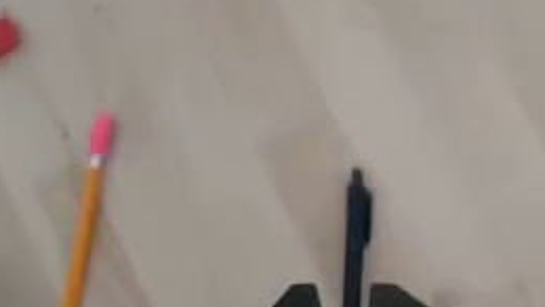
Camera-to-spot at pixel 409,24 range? I'd say 0.38 meters.
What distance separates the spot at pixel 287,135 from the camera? Roughly 0.39 meters.
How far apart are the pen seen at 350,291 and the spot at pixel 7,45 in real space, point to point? Looks like 0.25 meters.
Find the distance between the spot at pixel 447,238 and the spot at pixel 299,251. Roughly 0.08 meters.
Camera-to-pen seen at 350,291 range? Approximately 0.37 meters.
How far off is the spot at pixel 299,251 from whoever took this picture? About 0.38 meters from the camera.
